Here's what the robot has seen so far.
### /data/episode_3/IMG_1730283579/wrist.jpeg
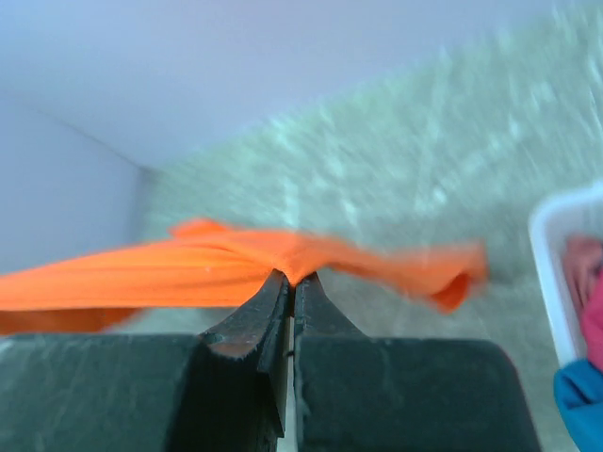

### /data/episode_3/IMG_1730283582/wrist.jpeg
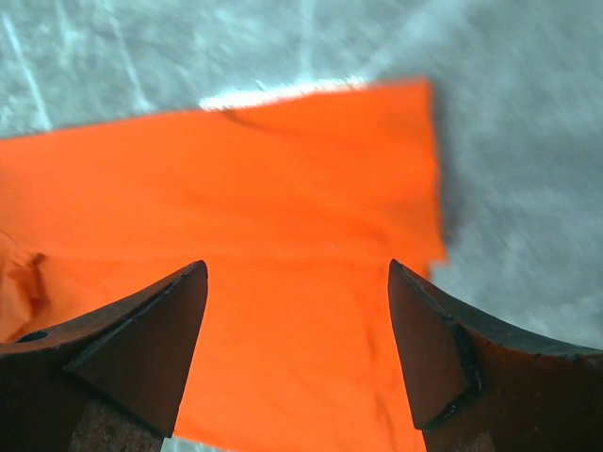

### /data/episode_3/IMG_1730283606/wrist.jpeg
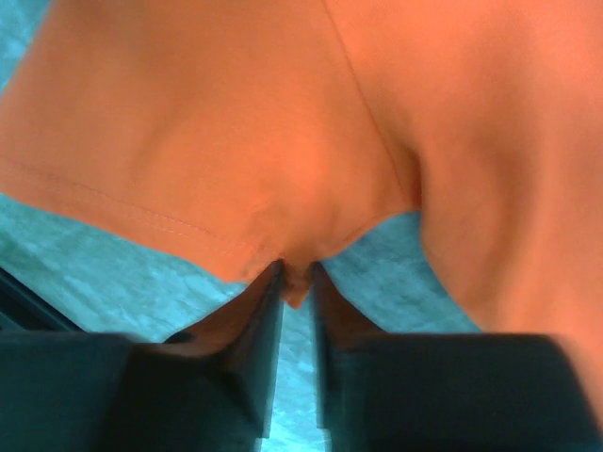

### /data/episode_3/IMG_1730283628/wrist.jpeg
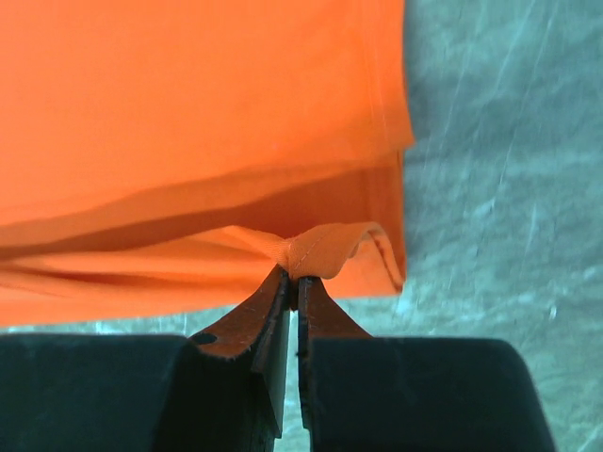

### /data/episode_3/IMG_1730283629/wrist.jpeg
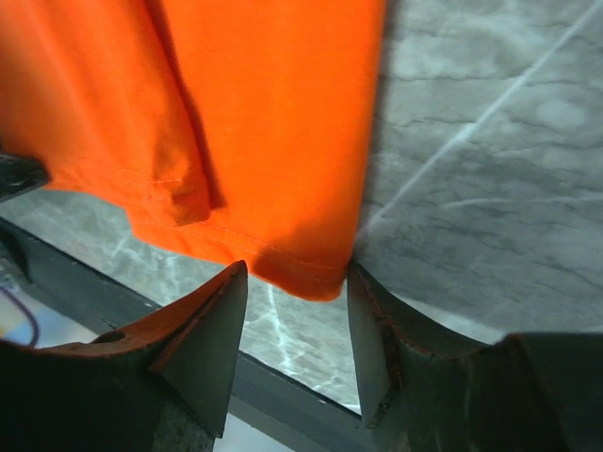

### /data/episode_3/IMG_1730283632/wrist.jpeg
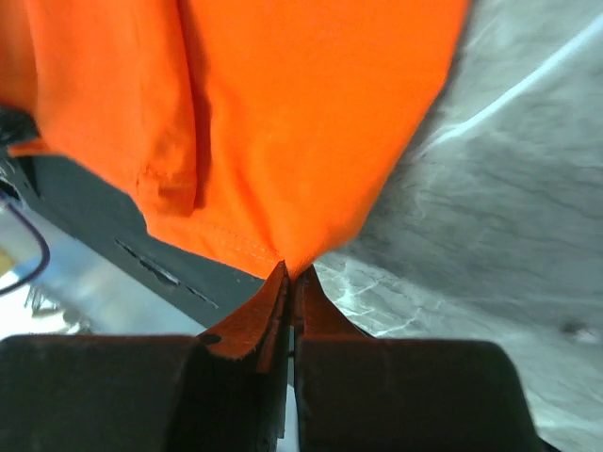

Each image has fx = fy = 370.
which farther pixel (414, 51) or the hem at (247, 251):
The hem at (247, 251).
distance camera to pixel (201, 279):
24.9 centimeters.
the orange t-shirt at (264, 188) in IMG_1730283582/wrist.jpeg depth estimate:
25.7 centimeters.
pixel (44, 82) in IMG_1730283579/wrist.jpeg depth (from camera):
74.4 centimeters.
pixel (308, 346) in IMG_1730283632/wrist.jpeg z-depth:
3.3 centimeters.
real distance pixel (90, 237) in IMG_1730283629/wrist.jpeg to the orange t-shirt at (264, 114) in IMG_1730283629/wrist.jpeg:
19.3 centimeters.
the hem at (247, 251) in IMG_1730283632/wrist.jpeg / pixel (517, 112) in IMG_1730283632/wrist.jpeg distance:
11.2 centimeters.
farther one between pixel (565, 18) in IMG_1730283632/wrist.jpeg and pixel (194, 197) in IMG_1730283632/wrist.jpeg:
Pixel (194, 197) in IMG_1730283632/wrist.jpeg.
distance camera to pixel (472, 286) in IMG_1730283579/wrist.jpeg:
47.4 centimeters.
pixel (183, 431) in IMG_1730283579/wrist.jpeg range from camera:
3.2 centimeters.
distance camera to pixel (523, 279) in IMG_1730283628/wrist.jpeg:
21.3 centimeters.
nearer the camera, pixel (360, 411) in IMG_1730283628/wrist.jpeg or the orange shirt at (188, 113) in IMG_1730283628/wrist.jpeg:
Pixel (360, 411) in IMG_1730283628/wrist.jpeg.
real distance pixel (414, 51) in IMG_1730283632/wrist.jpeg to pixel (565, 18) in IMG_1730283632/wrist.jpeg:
3.2 centimeters.
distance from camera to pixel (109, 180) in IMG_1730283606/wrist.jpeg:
14.8 centimeters.
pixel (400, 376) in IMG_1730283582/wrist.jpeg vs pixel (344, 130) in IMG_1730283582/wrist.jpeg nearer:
Pixel (344, 130) in IMG_1730283582/wrist.jpeg.
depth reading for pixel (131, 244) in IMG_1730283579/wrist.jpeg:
91.5 centimeters.
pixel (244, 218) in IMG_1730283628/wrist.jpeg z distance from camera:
21.7 centimeters.
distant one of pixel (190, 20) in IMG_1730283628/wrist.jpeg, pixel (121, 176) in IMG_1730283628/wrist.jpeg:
Pixel (121, 176) in IMG_1730283628/wrist.jpeg.
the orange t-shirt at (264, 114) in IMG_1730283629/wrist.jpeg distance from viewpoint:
11.6 centimeters.
